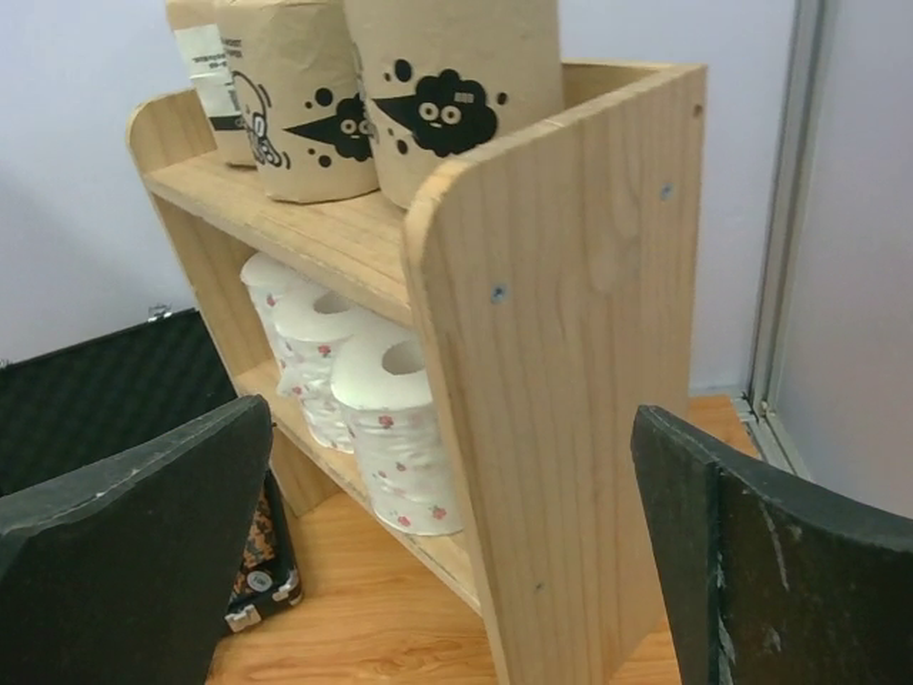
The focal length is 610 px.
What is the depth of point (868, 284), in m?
0.552
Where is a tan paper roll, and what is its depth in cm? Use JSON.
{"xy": [460, 57], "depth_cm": 26.4}
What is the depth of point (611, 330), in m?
0.334
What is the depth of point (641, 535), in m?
0.464
